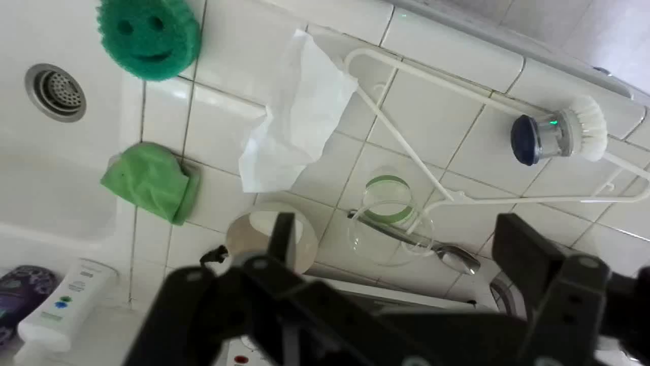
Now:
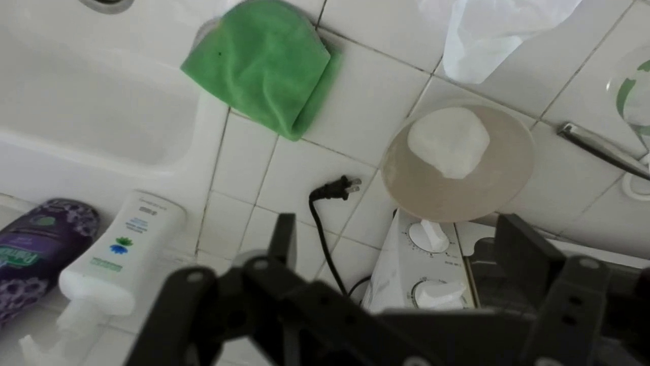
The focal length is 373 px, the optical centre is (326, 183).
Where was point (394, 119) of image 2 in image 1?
[245, 209]
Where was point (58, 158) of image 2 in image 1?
[23, 238]
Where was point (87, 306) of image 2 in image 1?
[36, 347]
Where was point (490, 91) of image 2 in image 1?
[300, 193]
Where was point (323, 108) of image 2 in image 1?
[197, 203]
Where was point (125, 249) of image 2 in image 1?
[65, 304]
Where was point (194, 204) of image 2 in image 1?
[123, 267]
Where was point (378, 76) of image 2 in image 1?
[227, 184]
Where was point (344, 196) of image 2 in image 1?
[220, 260]
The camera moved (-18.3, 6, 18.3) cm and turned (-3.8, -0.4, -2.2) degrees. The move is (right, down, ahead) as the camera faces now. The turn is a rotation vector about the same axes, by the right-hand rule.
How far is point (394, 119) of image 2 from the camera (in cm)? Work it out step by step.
In image 1: (245, 209)
Lens distortion: small
Corrected for the turn = (245, 209) rotated by (3.8, 0.4, 2.2) degrees = (247, 181)
Parallax in x = 247 - 394 = -147 px
Pixels from centre = 247 - 326 = -79 px
Depth = (focal length × move right - pixels from centre × move ahead) / parallax = (373 × (-18.3) - (-79) × 18.3) / (-147) = (-6825.9 - (-1445.7)) / (-147) = -5380.2 / (-147) = 36.6 cm
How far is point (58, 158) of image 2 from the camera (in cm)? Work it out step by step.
In image 1: (23, 238)
Lens distortion: small
Corrected for the turn = (23, 238) rotated by (3.8, 0.4, 2.2) degrees = (28, 201)
Parallax in y = 201 - 158 = 43 px
Pixels from centre = 201 - 183 = 18 px
Depth = (focal length × move down - pixels from centre × move ahead) / parallax = (373 × 6 - 18 × 18.3) / 43 = (2238 - 329.4) / 43 = 1908.6 / 43 = 44.4 cm
